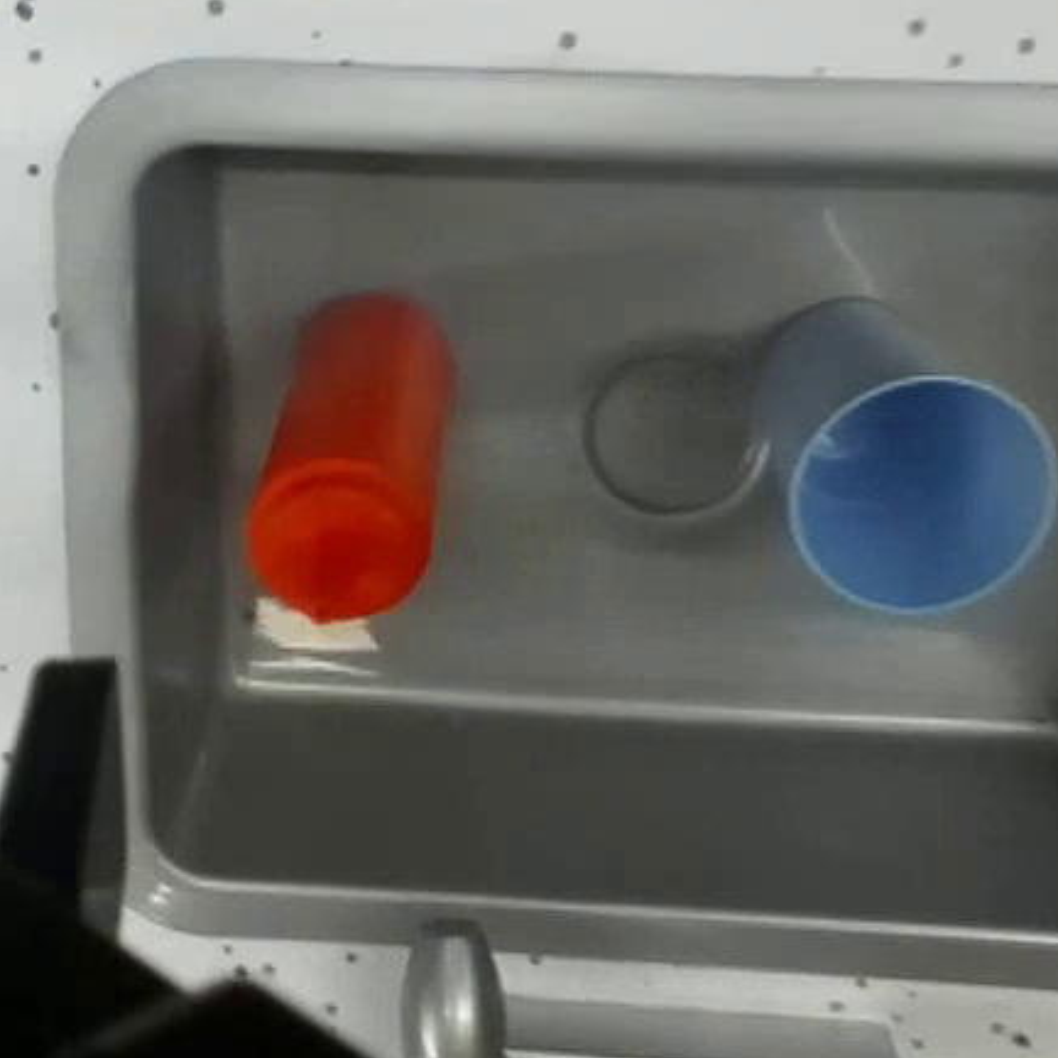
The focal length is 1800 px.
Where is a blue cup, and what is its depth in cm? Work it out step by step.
Position in the image: (914, 464)
Edge pixels: (813, 569), (954, 375)
Size in the image = √((954 − 813)² + (569 − 375)²) = 240 px
True size ≈ 4.3 cm
Depth = focal length × true size ÷ size in the image = 1800 × 4.3 ÷ 240 = 32.2 cm
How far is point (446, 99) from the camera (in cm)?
31.4
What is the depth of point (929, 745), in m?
0.412
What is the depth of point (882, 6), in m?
0.301
